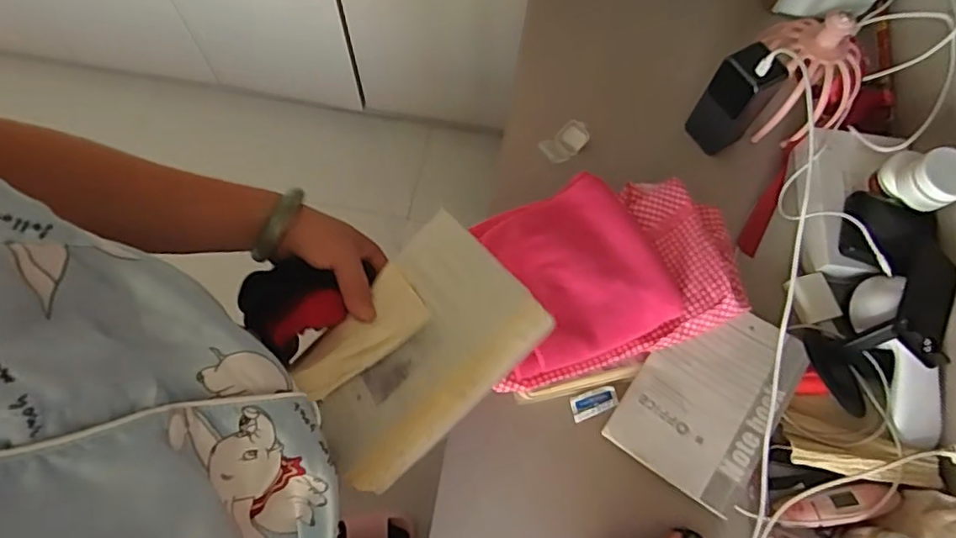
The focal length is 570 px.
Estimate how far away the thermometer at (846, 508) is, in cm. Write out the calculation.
Edge pixels: (778, 520), (901, 497)
True size ≈ 11.7 cm
Apparent size = √((901 − 778)² + (520 − 497)²) = 125 px
Depth = focal length × true size ÷ apparent size = 570 × 11.7 ÷ 125 = 53.4 cm
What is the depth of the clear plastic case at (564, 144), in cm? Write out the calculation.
Edge pixels: (545, 156), (587, 128)
True size ≈ 6.1 cm
Apparent size = √((587 − 545)² + (156 − 128)²) = 50 px
Depth = focal length × true size ÷ apparent size = 570 × 6.1 ÷ 50 = 69.5 cm
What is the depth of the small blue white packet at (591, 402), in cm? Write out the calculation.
Edge pixels: (571, 411), (616, 394)
True size ≈ 5.0 cm
Apparent size = √((616 − 571)² + (411 − 394)²) = 48 px
Depth = focal length × true size ÷ apparent size = 570 × 5.0 ÷ 48 = 59.4 cm
